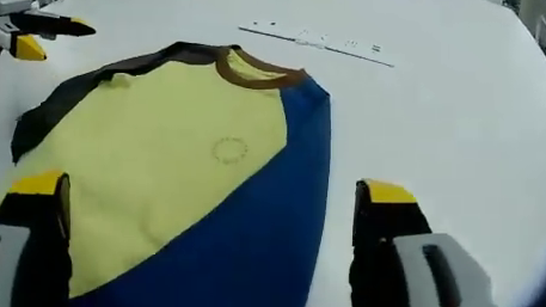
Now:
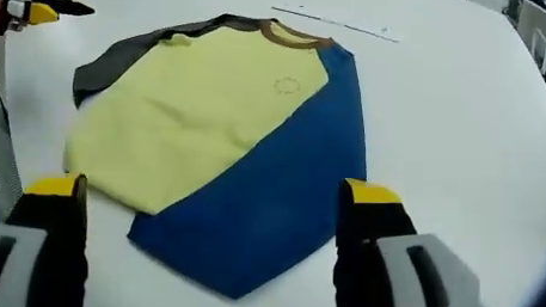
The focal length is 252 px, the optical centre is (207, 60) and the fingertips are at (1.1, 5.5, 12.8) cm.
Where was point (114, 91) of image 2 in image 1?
[41, 151]
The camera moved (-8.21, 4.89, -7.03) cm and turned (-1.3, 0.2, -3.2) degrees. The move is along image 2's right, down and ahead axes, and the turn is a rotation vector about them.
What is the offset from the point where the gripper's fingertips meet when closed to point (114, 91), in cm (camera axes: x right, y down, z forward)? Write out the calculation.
Match in image 1: (41, 151)
Lens distortion: too large to triangulate
Depth by eye ≈ 30.8 cm
Right of the camera ≈ -12.1 cm
Down from the camera ≈ 4.0 cm
Offset = (right, down, depth) − fingertips = (-12.1, 4.0, 30.8) − (1.1, 5.5, 12.8) = (-13.2, -1.5, 18.0) cm
Would closing now pinch that exact spot? no
